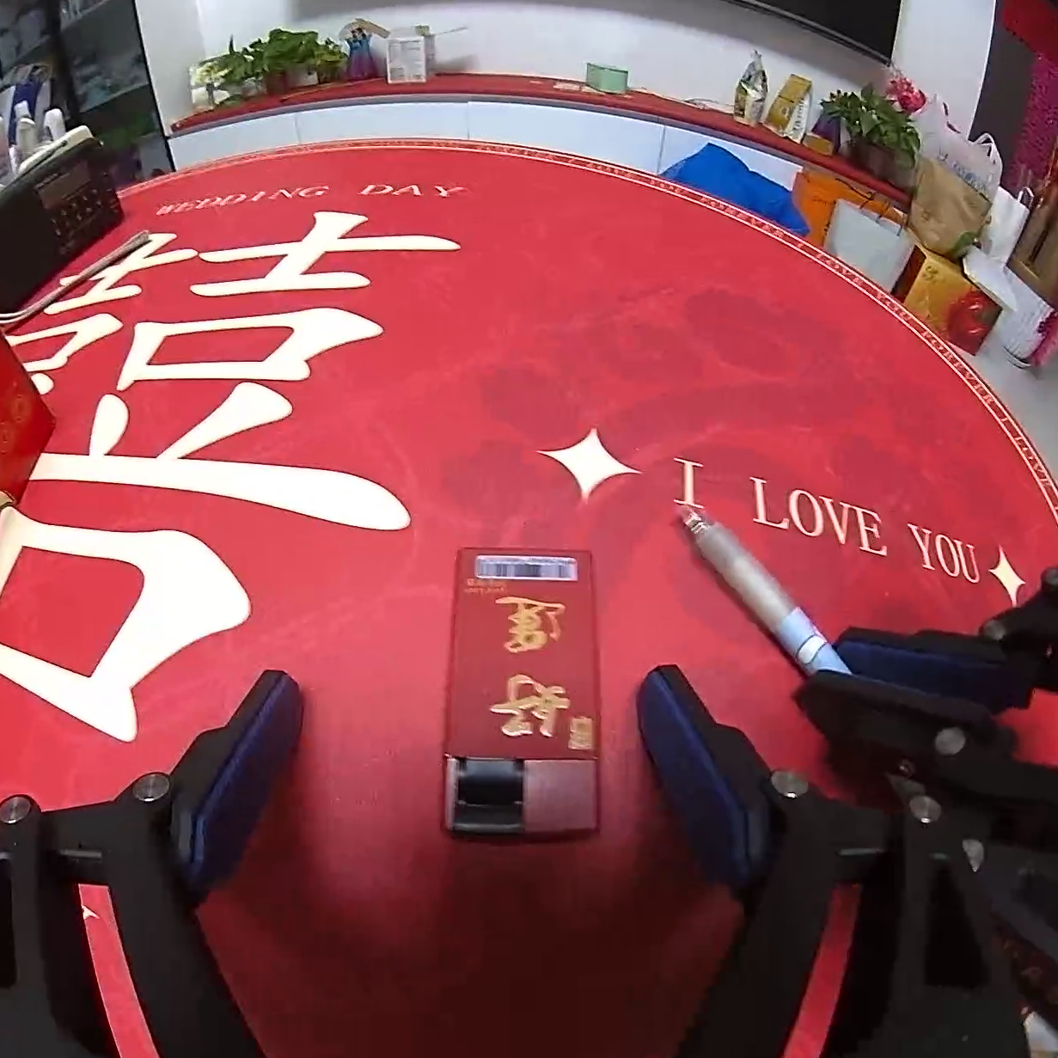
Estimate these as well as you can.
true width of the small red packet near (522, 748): 33 millimeters
